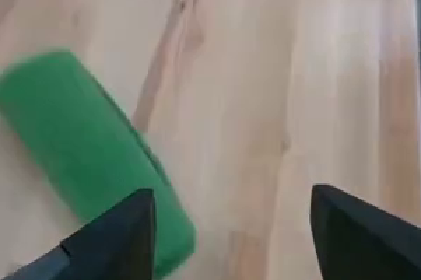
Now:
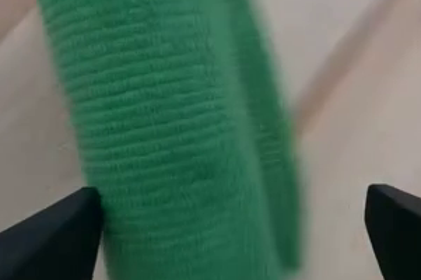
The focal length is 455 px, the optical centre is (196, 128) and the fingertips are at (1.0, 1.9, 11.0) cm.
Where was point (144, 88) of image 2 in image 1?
[66, 128]
